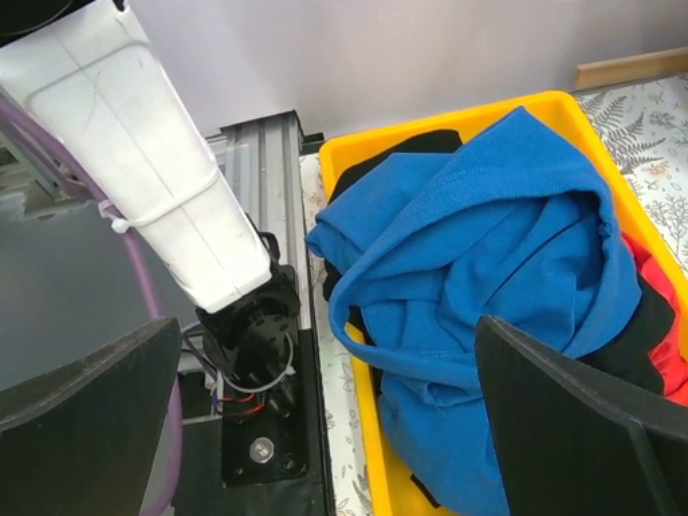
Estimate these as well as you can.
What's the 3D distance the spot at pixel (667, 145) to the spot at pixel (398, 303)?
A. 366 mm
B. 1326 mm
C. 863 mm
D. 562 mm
A.

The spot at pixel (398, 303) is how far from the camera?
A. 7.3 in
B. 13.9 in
B.

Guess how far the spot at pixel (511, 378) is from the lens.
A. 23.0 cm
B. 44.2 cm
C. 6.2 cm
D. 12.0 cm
D.

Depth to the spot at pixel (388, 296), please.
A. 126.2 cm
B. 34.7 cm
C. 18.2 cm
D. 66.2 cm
B.

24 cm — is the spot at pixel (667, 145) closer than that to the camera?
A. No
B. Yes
A.

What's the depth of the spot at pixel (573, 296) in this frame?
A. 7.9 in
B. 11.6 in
B.

